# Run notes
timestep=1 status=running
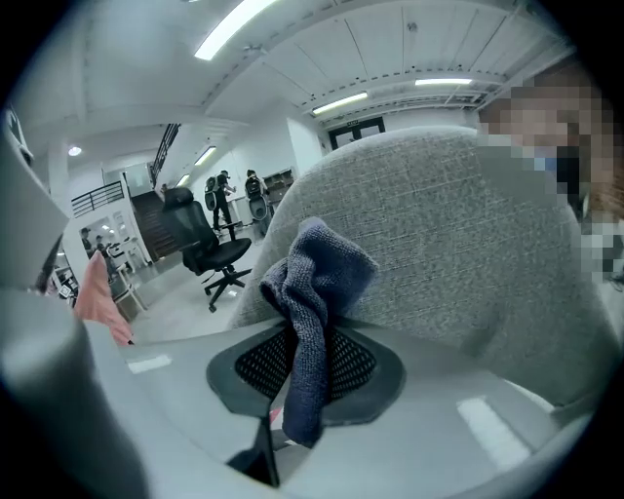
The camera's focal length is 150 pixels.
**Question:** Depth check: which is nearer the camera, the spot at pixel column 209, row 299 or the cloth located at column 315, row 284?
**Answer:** the cloth located at column 315, row 284

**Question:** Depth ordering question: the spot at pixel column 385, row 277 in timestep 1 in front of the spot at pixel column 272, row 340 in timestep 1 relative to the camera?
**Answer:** nope

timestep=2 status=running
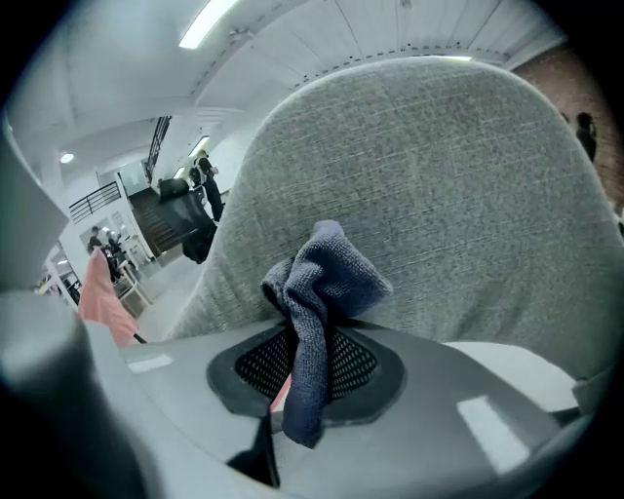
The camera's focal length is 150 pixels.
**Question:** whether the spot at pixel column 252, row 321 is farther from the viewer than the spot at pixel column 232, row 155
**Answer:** nope

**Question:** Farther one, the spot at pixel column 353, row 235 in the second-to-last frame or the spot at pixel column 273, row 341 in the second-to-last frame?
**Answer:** the spot at pixel column 353, row 235 in the second-to-last frame

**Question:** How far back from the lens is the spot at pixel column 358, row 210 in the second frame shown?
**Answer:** 0.095 m

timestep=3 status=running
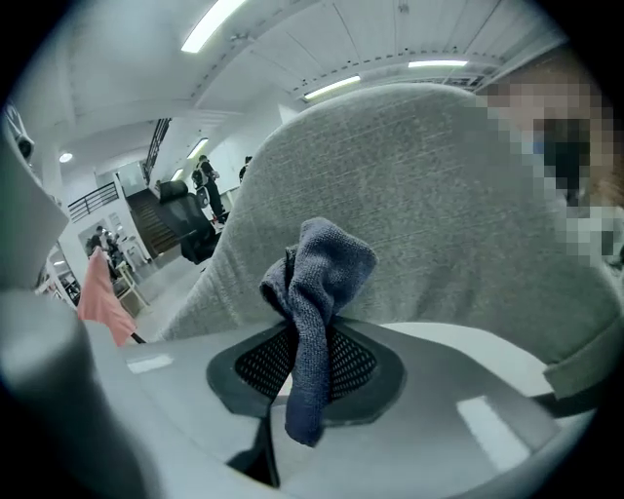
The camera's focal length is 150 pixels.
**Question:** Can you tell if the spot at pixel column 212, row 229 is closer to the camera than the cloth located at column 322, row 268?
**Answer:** nope

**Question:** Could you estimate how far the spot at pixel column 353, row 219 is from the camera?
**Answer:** 0.136 m

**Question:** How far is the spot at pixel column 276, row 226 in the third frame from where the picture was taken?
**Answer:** 0.145 m

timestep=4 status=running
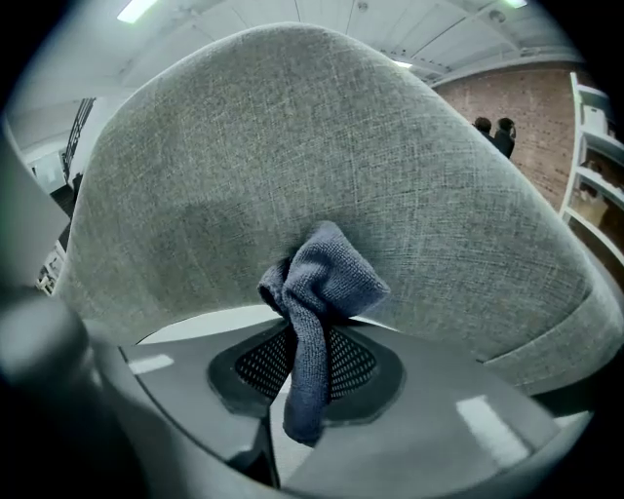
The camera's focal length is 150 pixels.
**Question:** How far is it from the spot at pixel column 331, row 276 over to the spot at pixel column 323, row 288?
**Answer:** 0.009 m

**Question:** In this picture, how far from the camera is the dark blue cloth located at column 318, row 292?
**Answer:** 0.086 m

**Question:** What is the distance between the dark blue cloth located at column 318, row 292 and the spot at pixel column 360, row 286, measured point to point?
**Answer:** 0.025 m

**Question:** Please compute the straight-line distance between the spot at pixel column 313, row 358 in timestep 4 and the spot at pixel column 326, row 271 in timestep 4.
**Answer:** 0.052 m

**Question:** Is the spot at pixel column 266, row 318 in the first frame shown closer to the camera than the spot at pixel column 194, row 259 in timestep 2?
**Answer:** yep

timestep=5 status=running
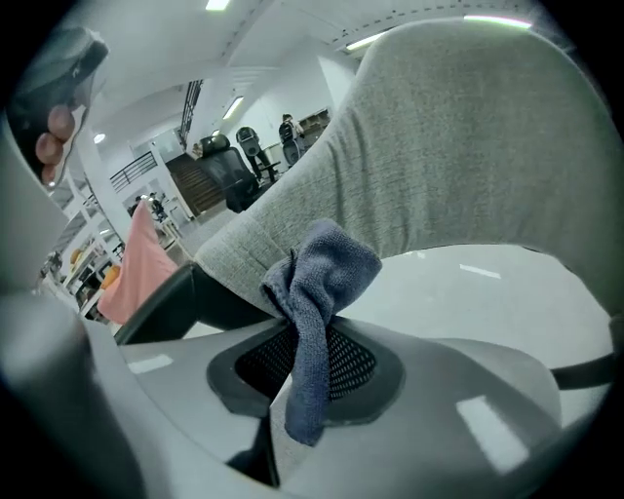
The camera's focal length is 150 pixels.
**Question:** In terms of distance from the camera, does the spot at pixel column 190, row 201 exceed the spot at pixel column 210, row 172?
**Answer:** yep

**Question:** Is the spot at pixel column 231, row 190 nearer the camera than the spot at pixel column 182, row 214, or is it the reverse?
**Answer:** the spot at pixel column 231, row 190

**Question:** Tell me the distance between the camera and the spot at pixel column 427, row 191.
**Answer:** 0.116 m

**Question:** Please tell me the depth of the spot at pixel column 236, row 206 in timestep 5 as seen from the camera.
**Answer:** 1.172 m

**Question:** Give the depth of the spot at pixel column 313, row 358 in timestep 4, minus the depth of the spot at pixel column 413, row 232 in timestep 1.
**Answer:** -0.025 m

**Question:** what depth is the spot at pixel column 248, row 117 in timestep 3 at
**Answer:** 2.576 m

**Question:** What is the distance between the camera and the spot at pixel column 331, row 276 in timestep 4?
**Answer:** 0.085 m

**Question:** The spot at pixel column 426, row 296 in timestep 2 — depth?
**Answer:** 0.099 m

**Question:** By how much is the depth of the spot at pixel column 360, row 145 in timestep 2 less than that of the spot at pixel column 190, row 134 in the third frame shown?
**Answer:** 2.532 m

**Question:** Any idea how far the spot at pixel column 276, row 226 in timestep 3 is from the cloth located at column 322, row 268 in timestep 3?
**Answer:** 0.080 m

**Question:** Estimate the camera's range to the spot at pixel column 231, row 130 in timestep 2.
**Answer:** 2.871 m

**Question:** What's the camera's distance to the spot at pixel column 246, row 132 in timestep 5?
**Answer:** 2.360 m

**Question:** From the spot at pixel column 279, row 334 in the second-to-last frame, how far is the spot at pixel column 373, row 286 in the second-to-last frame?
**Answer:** 0.065 m

